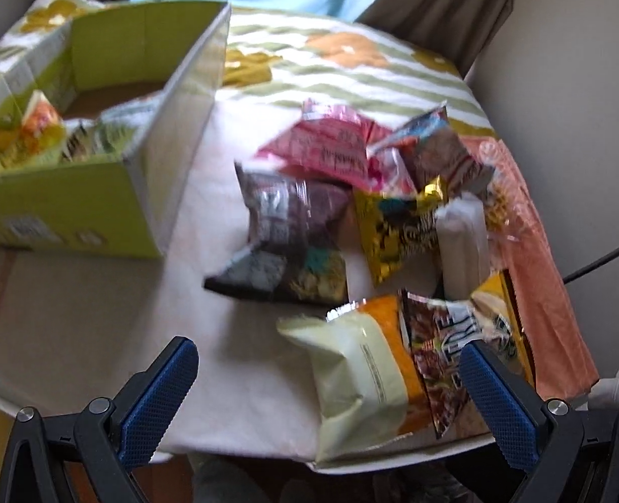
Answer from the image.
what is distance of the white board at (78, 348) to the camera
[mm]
Estimated at 207 millimetres.
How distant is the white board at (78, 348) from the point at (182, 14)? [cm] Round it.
It comes to 42 centimetres.
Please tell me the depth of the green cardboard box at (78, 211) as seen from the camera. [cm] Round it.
Approximately 18 centimetres.
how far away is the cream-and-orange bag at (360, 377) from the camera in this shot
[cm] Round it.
Around 20 centimetres.
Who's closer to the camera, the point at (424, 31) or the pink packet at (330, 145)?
Going with the pink packet at (330, 145).
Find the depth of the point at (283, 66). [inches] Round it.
I'd estimate 32 inches.
